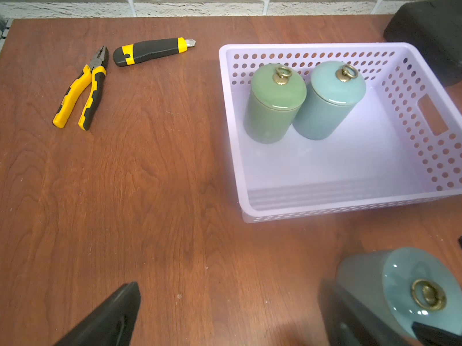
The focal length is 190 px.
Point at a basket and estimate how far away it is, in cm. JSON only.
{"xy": [383, 162], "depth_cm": 33.6}
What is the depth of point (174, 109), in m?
0.350
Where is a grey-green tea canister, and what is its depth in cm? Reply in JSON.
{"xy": [278, 94], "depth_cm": 26.1}
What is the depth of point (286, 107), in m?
0.262
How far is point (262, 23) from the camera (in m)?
0.465
